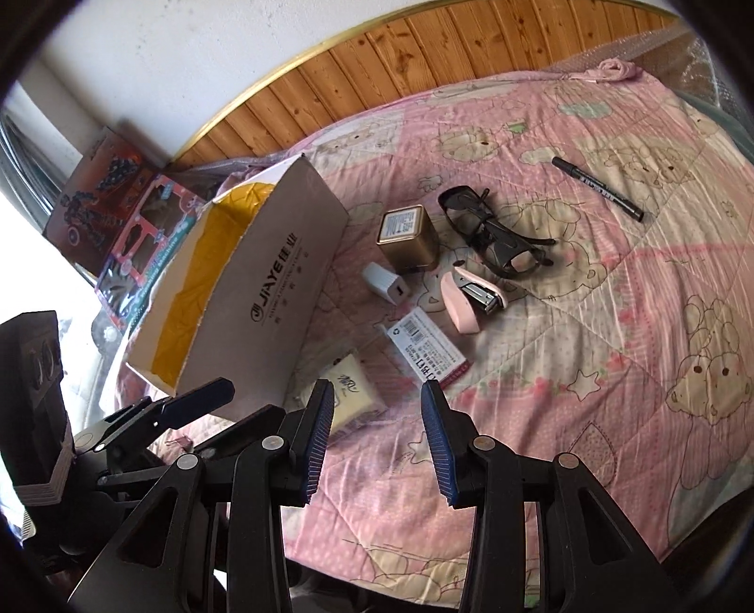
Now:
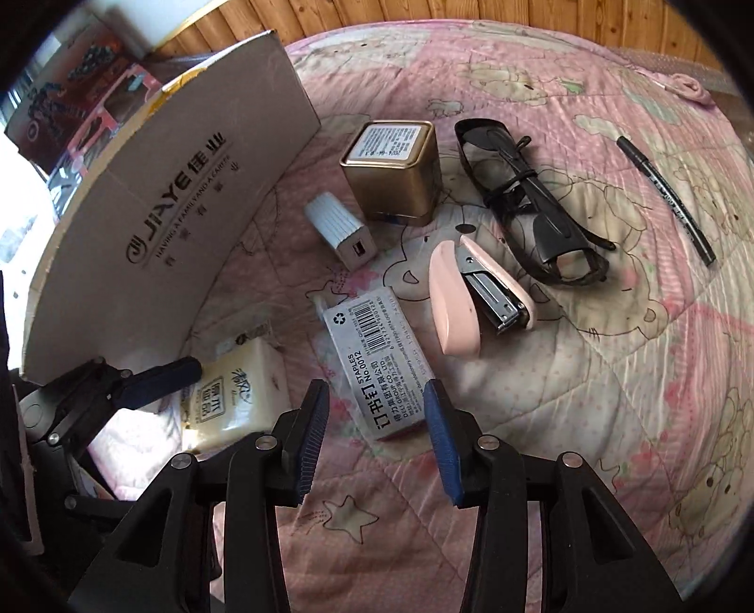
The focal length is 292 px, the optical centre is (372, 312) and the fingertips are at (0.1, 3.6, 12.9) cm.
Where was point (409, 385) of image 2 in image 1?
[442, 353]
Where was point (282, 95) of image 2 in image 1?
[321, 199]
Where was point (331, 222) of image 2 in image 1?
[380, 278]
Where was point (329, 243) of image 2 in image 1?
[380, 292]
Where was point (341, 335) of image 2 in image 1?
[399, 340]
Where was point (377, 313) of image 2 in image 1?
[416, 322]
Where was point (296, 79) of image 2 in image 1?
[326, 186]
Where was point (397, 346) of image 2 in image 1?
[431, 336]
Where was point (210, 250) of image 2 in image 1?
[300, 312]
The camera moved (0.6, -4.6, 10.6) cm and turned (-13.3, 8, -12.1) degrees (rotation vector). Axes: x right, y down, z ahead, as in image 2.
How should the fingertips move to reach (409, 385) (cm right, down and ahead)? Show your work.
In image 1: (442, 353)
Lens distortion: small
Corrected for the turn = (442, 353) rotated by (13.3, -8, 12.1) degrees = (397, 294)
Disparity in y = 294 - 385 = -91 px
Pixels from centre = 294 - 312 = -18 px
Depth = (focal length × move down - pixels from centre × move ahead) / disparity = (292 × (-4.6) - (-18) × 10.6) / (-91) = (-1343.2 - (-190.8)) / (-91) = -1152.4 / (-91) = 12.7 cm
Right of the camera ≈ 1.6 cm
Down from the camera ≈ 3.3 cm
Offset = (right, down, depth) - fingertips = (1.6, 3.3, 12.7) - (0.1, 3.6, 12.9) = (1.5, -0.3, -0.2) cm
Between the fingers? yes
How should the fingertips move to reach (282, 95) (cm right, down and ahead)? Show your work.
In image 1: (321, 199)
Lens distortion: too large to triangulate
Depth by eye ≈ 18.7 cm
Right of the camera ≈ -7.6 cm
Down from the camera ≈ -18.3 cm
Offset = (right, down, depth) - fingertips = (-7.6, -18.3, 18.7) - (0.1, 3.6, 12.9) = (-7.7, -21.9, 5.8) cm
Between the fingers? no
